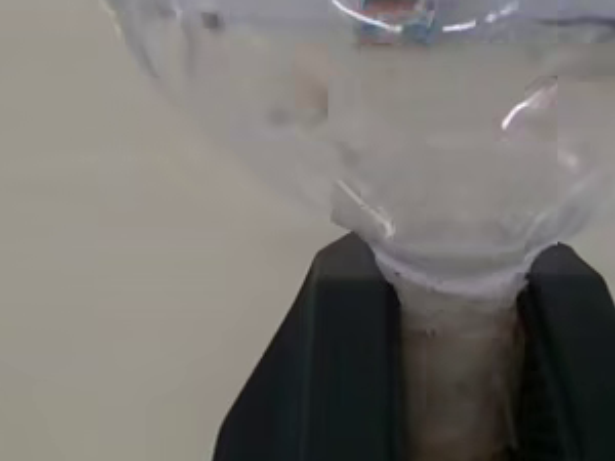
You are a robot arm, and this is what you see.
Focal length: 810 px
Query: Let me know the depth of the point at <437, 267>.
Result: 0.076 meters.
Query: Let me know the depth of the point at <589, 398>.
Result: 0.066 meters.
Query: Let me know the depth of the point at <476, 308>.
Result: 0.075 meters.
